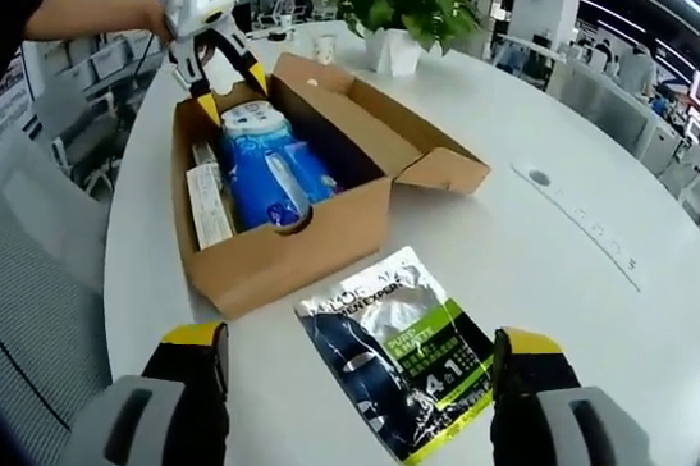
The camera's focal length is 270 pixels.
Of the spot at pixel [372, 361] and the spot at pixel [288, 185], the spot at pixel [288, 185] is higher.
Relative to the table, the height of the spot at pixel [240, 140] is 5.9 cm.
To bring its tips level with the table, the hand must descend 8.2 cm.
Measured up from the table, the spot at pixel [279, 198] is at 6.2 cm.
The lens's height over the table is 21.1 cm.
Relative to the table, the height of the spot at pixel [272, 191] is 6.1 cm.
